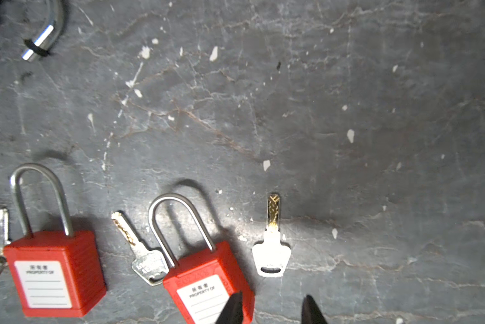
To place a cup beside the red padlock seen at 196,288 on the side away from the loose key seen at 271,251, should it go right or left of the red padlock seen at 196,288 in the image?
left

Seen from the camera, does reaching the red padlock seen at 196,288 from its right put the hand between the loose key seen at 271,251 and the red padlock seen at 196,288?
yes

